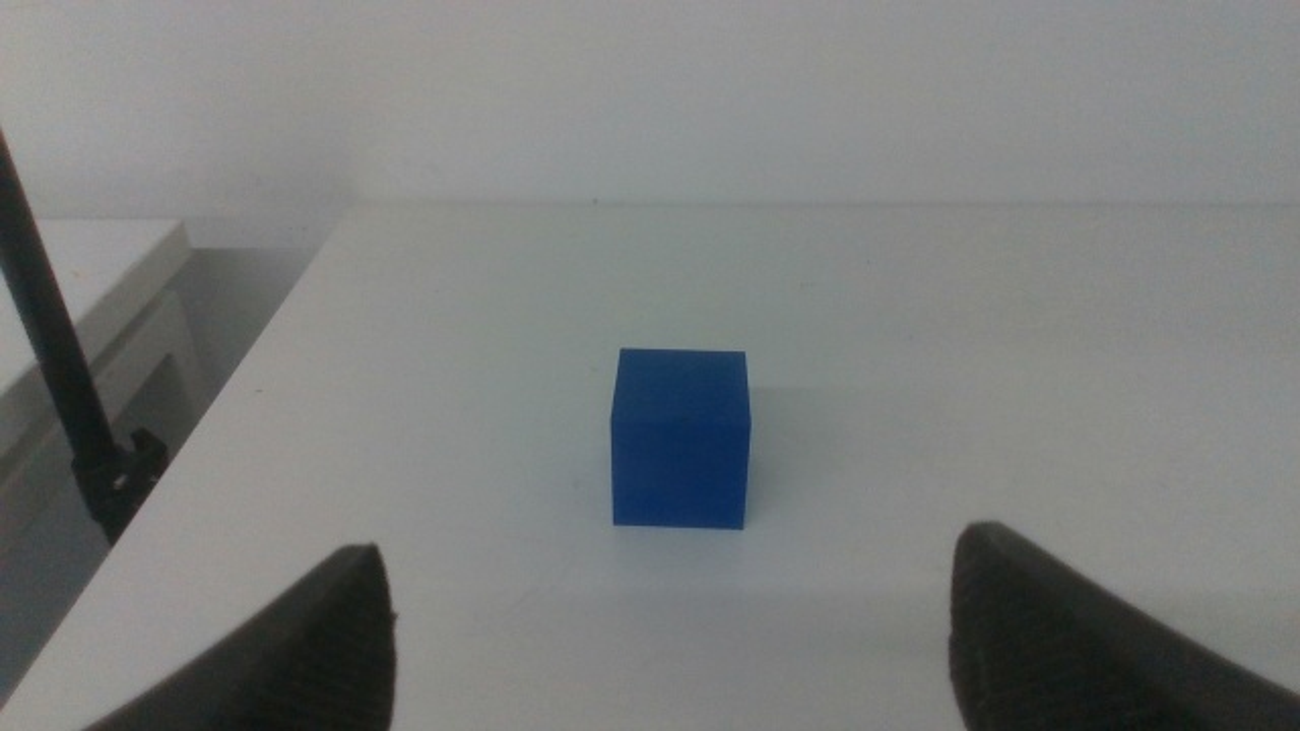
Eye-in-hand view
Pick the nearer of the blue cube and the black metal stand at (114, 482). the blue cube
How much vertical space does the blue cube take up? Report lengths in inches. 2.1in
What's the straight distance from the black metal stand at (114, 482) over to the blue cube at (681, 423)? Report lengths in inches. 12.7in
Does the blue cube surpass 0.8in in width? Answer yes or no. yes
